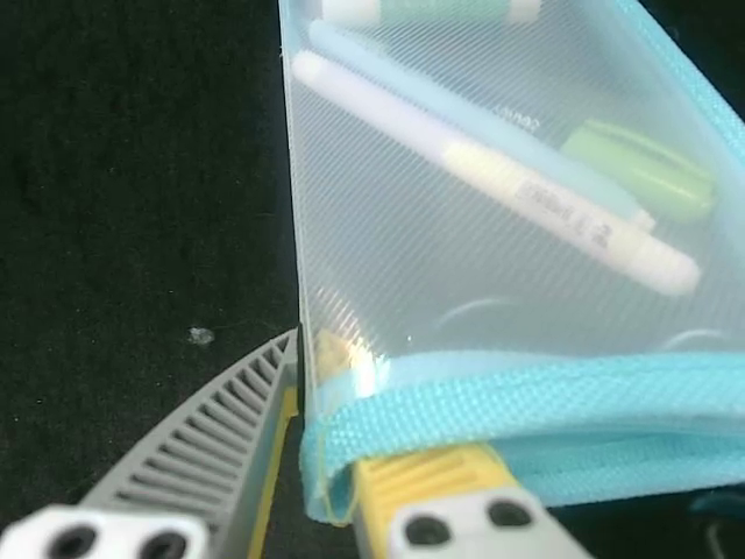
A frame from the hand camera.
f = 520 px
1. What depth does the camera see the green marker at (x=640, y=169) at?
184 mm
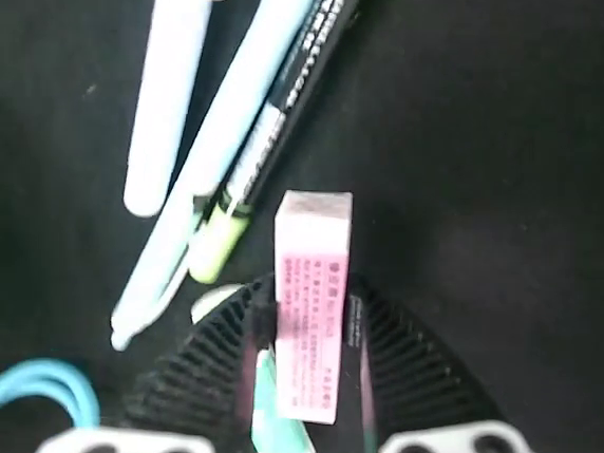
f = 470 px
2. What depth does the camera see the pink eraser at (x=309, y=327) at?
128 mm
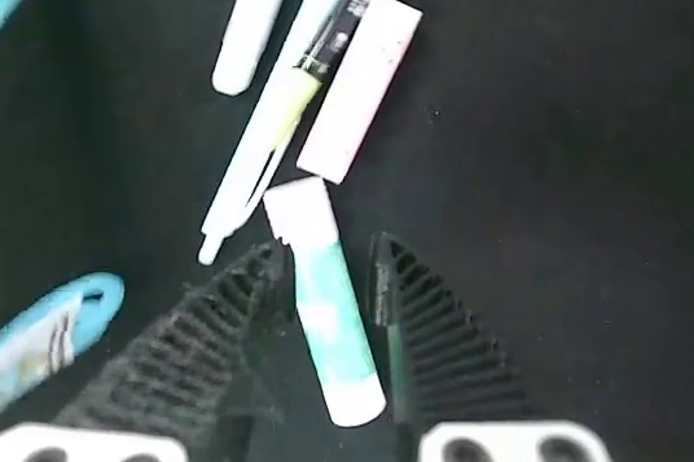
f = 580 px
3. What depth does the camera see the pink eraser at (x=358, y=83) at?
188 mm
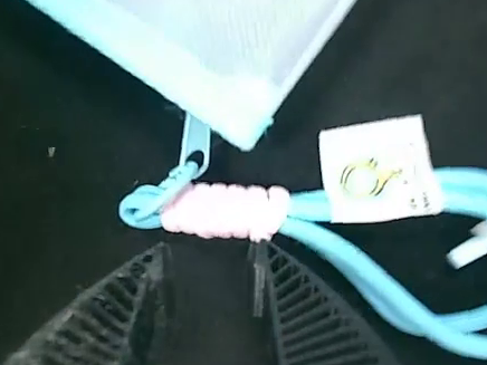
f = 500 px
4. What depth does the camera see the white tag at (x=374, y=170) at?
147 mm
